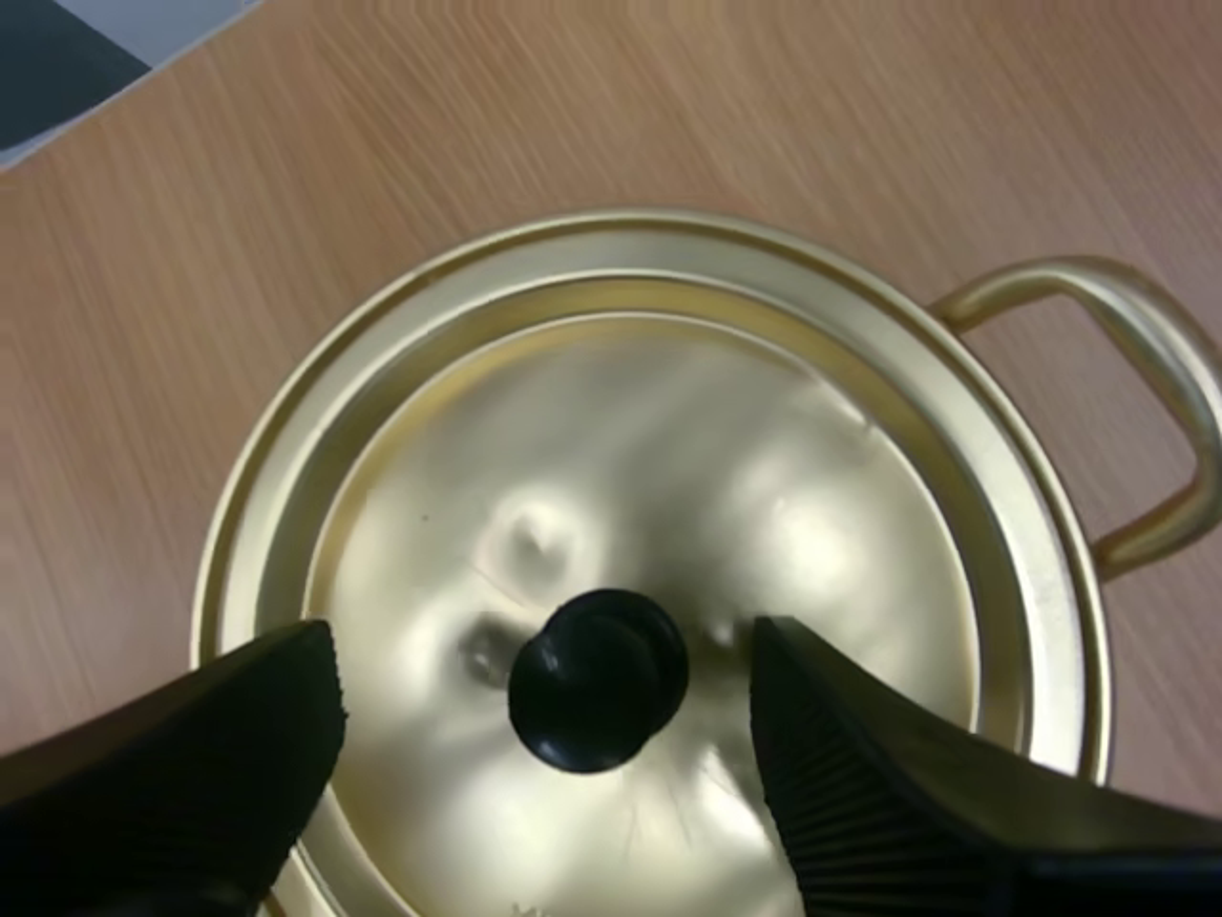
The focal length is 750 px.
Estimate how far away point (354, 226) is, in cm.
23.9
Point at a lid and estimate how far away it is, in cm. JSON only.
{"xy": [680, 409], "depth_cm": 15.4}
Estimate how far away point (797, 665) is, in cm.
9.9
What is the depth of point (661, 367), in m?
0.155
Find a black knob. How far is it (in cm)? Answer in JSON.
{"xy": [600, 677], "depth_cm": 11.4}
